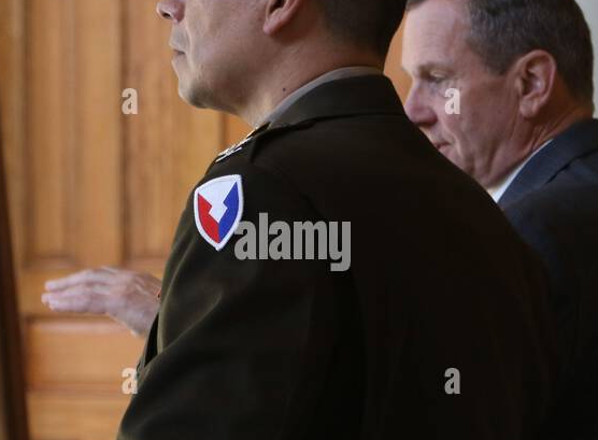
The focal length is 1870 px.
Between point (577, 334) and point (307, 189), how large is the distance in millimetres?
582

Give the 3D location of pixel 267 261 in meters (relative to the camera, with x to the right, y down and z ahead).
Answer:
(-0.02, 0.03, 1.25)

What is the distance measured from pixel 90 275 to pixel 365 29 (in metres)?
0.44

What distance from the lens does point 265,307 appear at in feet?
4.10

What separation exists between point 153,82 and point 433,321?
4.75m

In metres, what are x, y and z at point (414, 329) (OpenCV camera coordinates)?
(0.08, 0.08, 1.34)

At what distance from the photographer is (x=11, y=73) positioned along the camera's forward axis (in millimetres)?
6114

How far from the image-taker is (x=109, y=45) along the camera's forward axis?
239 inches

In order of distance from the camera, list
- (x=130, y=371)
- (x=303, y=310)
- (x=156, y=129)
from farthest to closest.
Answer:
(x=156, y=129)
(x=130, y=371)
(x=303, y=310)

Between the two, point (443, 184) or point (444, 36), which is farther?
point (444, 36)

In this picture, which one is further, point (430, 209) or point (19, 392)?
point (19, 392)

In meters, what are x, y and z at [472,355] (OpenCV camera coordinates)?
(0.13, 0.10, 1.40)

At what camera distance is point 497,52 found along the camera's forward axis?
1.94 m

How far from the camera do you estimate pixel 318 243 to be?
4.25 ft

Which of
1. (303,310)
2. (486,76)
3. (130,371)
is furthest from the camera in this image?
(130,371)

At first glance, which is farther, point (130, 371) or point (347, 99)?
point (130, 371)

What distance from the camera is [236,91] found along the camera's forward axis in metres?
1.42

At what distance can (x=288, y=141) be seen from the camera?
1344 mm

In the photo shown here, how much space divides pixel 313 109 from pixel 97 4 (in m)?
4.78

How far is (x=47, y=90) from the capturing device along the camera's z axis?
6.10 meters

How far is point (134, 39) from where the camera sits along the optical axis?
19.9 feet

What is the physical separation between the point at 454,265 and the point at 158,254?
4724 millimetres

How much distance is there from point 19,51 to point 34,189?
45 centimetres
